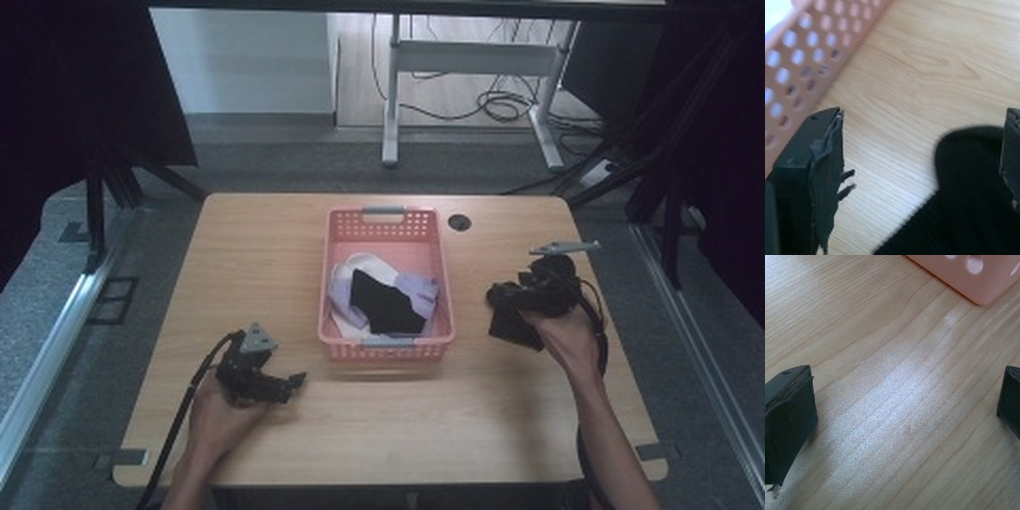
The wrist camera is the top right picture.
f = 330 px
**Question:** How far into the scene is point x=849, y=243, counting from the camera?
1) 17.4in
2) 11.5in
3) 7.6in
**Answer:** 3

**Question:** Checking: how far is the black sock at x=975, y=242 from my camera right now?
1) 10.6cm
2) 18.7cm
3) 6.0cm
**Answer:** 2

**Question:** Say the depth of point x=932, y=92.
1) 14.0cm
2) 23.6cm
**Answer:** 2

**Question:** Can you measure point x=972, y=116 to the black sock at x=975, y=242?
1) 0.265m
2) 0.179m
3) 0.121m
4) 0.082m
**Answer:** 4

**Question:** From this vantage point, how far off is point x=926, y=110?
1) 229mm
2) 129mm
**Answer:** 1

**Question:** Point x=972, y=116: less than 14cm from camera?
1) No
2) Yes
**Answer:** 1

